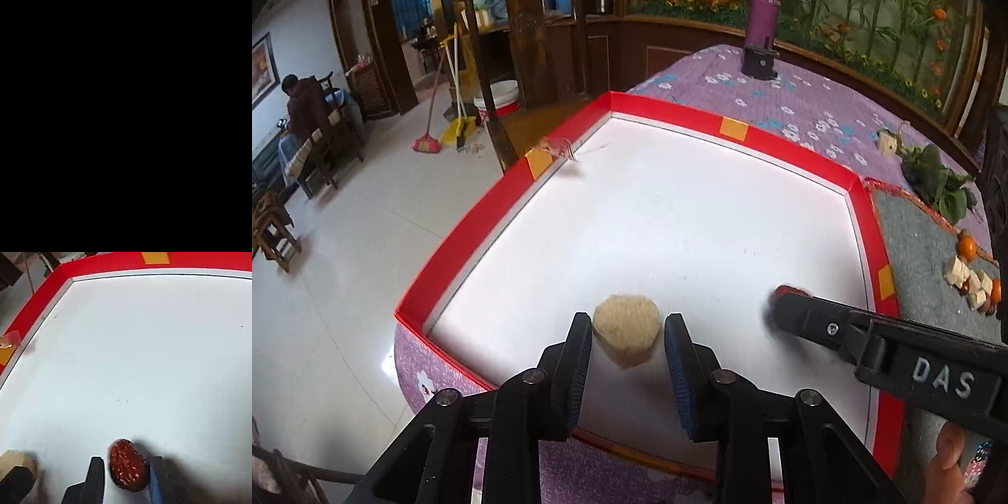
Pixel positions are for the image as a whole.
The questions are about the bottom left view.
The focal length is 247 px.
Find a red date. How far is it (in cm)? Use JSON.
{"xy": [127, 466], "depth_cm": 11.3}
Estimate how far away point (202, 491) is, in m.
0.113
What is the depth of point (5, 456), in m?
0.163
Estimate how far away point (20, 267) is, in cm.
331.3
